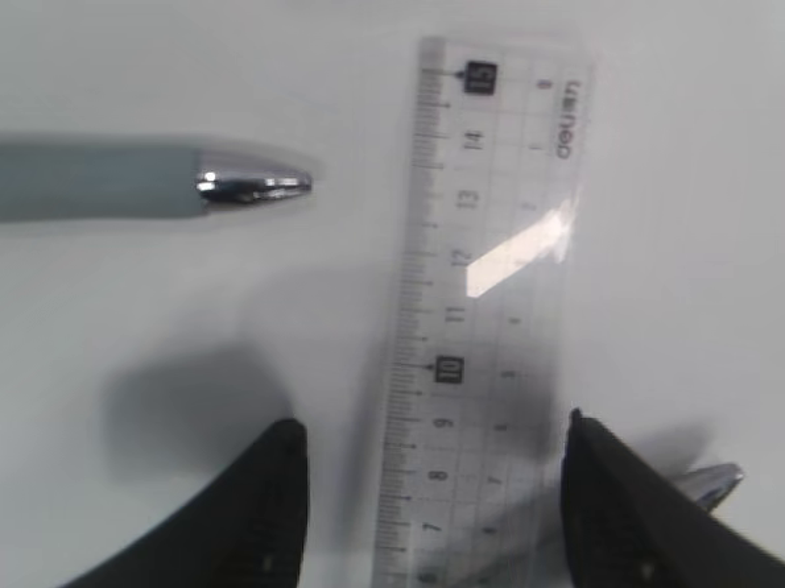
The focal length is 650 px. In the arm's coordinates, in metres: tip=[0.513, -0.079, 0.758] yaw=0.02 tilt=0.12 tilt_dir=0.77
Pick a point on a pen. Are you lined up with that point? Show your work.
Pen: pixel (50, 181)
Spot straight below the gripper: (434, 459)
Error right in the picture: about -0.057 m
Error up in the picture: about 0.053 m
Picture right, in the arm's axes = (cos(yaw), sin(yaw)) = (cos(0.02), sin(0.02)) = (1.000, 0.020)
Picture up, in the arm's axes = (-sin(yaw), cos(yaw)) = (-0.020, 1.000)
Move = error right * picture right + error up * picture up = -0.057 * (1.000, 0.020) + 0.053 * (-0.020, 1.000) = (-0.058, 0.052) m
Target = tip + move = (0.513, -0.079) + (-0.058, 0.052) = (0.455, -0.027) m
Distance to move = sqrt((-0.058)^2 + 0.052^2) = 0.078 m
Lined up (within 0.02 m)? 0.078 >= 0.02, so no
